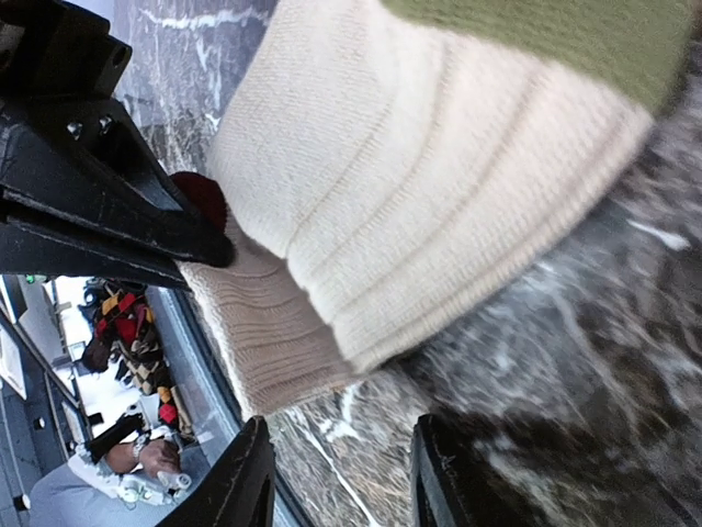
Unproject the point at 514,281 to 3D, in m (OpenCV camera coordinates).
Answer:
(0.031, 0.003, 0.063)

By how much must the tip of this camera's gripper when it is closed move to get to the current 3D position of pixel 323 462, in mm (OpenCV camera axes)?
(-9, 43, 68)

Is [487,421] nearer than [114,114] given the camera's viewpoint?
Yes

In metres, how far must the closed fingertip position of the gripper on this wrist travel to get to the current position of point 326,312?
0.040

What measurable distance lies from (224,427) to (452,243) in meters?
0.339

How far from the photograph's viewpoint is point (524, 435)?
0.221 ft

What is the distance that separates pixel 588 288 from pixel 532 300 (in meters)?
0.011

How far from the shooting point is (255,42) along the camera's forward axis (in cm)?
11.1

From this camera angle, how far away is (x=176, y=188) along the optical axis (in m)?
0.118

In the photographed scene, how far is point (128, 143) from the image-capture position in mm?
115

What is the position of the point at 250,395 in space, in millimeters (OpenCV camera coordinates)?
(-24, 35, 94)

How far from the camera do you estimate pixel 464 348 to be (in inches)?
3.01

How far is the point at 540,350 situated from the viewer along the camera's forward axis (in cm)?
6.1

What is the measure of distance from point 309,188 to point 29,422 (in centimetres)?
443.3

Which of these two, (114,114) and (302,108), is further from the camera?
(114,114)

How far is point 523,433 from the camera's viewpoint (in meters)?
0.068

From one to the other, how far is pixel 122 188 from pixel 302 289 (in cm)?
6.1

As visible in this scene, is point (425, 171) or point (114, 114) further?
point (114, 114)

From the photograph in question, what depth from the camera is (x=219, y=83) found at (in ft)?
0.465

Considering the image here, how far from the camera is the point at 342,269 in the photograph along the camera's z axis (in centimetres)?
8.6

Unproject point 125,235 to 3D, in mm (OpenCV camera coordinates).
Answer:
(-60, -8, 93)

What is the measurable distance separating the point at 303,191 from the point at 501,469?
83 millimetres

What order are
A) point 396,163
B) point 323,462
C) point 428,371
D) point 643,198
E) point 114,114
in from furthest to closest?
point 323,462
point 114,114
point 428,371
point 396,163
point 643,198

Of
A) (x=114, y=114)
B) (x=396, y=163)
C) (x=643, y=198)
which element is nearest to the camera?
(x=643, y=198)

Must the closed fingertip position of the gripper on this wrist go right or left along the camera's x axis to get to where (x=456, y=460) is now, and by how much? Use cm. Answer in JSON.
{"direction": "right", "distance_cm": 2.4}

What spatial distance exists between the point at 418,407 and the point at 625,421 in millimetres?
55

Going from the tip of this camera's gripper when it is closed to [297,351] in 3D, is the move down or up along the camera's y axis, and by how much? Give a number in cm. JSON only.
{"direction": "up", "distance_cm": 2.7}
